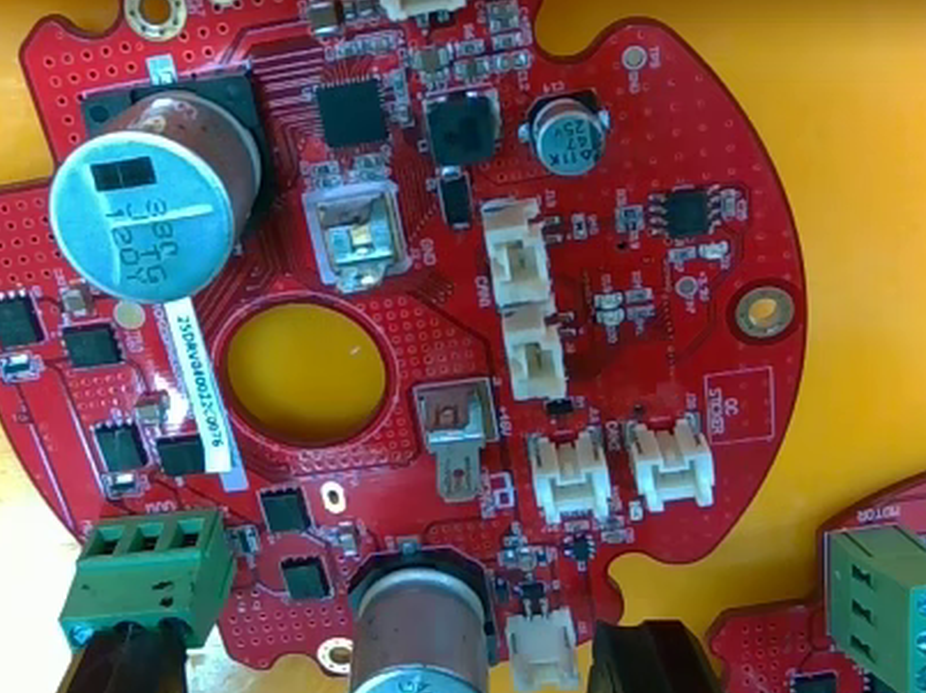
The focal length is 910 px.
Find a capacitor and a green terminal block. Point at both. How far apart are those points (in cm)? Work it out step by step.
Capacitor: at (420, 641), depth: about 10.3 cm
Green terminal block: at (146, 576), depth: about 10.3 cm
Offset across the image: about 3.2 cm
Depth offset = 10.3 - 10.3 = 0.0 cm
Distance = sqrt(offset across the image^2 + depth offset^2) = sqrt(3.2^2 + 0.0^2) = 3.2 cm
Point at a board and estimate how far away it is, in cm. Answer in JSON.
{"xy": [558, 206], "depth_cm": 10.3}
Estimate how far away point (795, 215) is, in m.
0.108
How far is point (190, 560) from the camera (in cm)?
10.5
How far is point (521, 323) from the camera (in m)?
0.104
